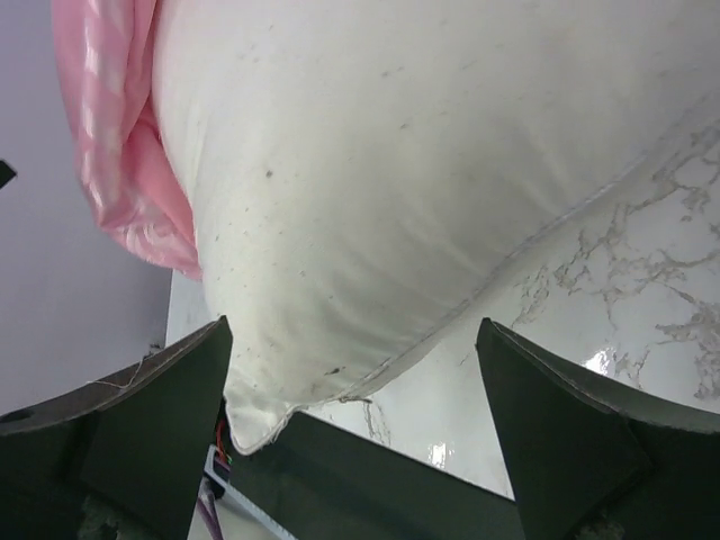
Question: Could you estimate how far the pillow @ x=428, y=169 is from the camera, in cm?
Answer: 14.7

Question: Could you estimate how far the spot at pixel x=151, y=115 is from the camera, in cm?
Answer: 29.6

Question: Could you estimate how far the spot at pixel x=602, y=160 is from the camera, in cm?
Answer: 14.1

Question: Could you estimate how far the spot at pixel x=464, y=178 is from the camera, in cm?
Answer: 14.6

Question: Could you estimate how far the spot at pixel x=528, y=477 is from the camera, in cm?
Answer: 10.8

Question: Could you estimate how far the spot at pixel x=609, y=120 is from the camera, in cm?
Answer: 13.2

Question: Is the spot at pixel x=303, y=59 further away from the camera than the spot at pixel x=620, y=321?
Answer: No

